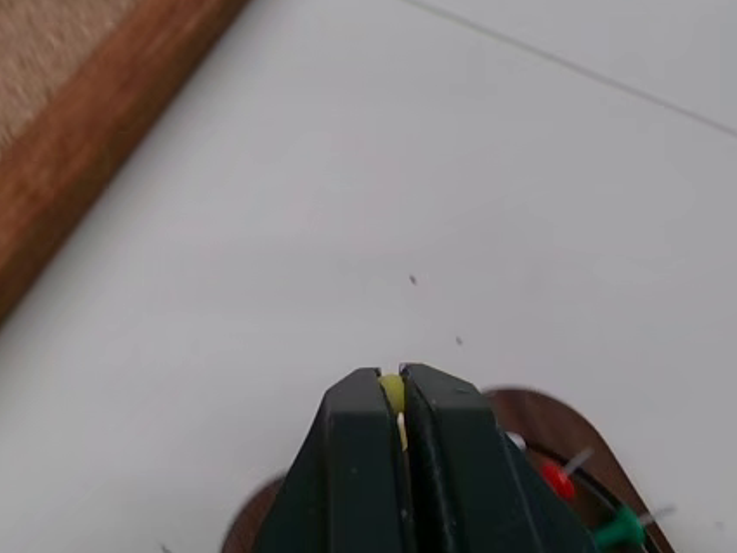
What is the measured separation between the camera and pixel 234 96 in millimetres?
196

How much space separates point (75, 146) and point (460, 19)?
138mm

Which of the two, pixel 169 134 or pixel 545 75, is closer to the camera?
pixel 169 134

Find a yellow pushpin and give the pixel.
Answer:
(391, 390)

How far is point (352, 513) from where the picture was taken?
0.206 ft

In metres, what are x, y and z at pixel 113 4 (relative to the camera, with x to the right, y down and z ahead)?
(-0.072, -0.076, 0.192)

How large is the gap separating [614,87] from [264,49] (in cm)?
11.8

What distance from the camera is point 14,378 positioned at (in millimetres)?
140

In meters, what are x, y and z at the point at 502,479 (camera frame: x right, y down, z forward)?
(0.013, 0.020, 0.068)

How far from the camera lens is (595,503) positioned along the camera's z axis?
14.4 cm

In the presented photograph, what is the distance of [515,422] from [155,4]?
5.88 inches

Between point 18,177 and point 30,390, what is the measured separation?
5.1 centimetres

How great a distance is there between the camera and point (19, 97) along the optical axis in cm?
16.8

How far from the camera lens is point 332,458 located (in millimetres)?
69

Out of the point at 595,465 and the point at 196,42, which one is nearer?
the point at 595,465

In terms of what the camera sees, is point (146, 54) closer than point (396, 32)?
Yes

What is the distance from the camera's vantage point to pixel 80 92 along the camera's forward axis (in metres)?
0.17

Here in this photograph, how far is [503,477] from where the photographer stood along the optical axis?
69mm
